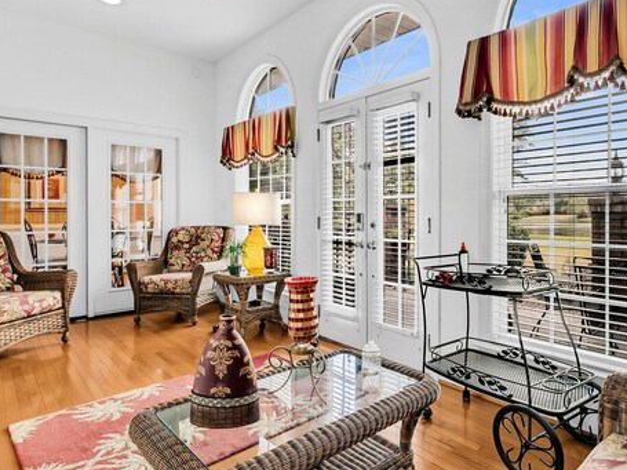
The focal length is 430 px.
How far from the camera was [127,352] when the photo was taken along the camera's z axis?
12.0ft

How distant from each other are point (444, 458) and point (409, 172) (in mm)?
1850

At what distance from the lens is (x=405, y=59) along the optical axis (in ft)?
10.3

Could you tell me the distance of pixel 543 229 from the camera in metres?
2.33

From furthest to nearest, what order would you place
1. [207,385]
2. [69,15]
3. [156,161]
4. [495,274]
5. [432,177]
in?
1. [156,161]
2. [69,15]
3. [432,177]
4. [495,274]
5. [207,385]

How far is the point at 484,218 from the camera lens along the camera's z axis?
2.55 metres

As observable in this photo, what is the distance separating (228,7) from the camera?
13.2 ft

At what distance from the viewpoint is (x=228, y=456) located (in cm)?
120

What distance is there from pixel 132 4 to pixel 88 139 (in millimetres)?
1466

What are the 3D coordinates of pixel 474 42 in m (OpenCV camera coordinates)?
(0.95, -1.13, 2.42)

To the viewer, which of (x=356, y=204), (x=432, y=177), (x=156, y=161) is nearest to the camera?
(x=432, y=177)

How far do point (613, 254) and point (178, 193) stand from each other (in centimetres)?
454

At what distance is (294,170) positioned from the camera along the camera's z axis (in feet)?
13.7

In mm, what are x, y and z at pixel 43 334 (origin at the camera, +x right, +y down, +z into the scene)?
(-2155, 798, 3702)

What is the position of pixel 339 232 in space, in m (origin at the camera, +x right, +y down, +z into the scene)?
(0.24, -0.02, 3.67)

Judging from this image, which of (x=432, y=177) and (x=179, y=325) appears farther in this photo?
(x=179, y=325)

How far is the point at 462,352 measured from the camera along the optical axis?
8.15 feet

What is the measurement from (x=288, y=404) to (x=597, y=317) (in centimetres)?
165

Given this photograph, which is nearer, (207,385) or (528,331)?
(207,385)

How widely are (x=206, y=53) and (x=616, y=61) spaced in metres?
4.47

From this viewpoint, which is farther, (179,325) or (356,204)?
(179,325)

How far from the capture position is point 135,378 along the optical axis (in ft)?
10.1

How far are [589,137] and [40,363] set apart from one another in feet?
13.0
